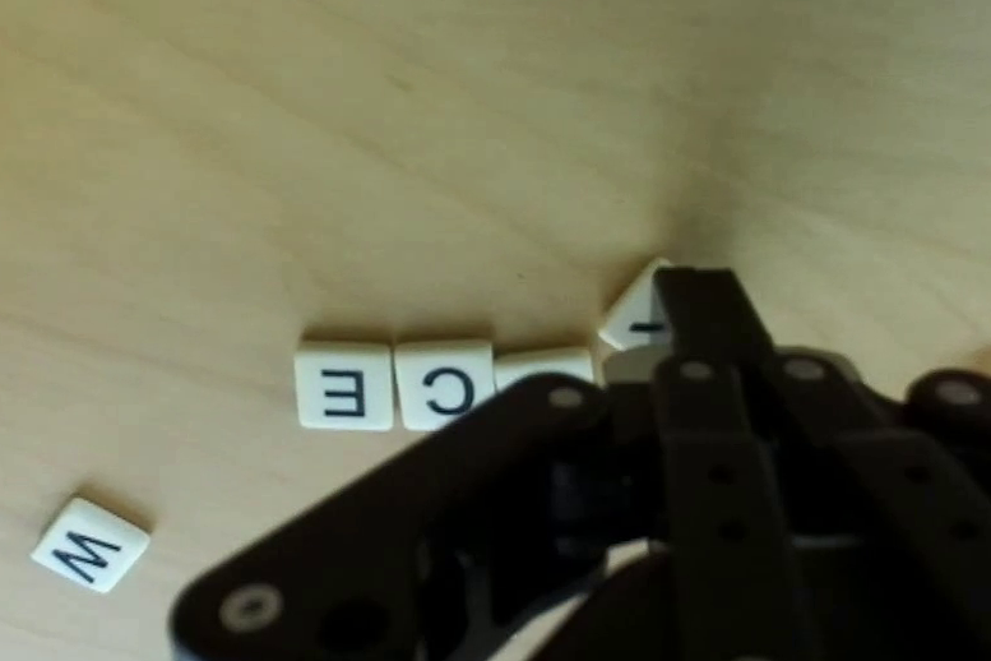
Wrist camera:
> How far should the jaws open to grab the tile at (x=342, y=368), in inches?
0.7 in
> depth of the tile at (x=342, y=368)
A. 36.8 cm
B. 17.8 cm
B.
